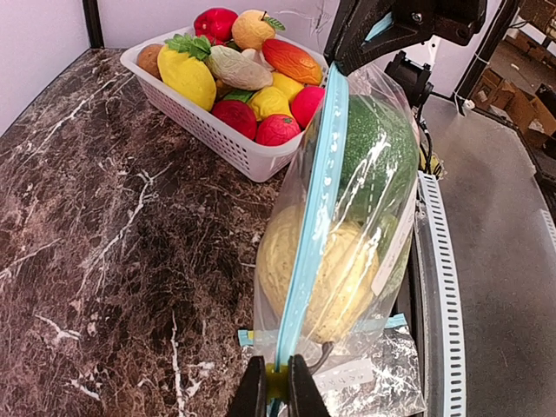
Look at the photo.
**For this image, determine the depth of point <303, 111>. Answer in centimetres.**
43.7 centimetres

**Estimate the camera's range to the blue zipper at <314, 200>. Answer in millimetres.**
110 millimetres

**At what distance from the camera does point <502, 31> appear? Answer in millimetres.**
463 millimetres

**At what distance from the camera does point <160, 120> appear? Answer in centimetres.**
46.9 centimetres

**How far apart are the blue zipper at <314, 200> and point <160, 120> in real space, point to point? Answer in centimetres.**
43.9 centimetres

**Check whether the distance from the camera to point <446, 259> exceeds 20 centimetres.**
Yes

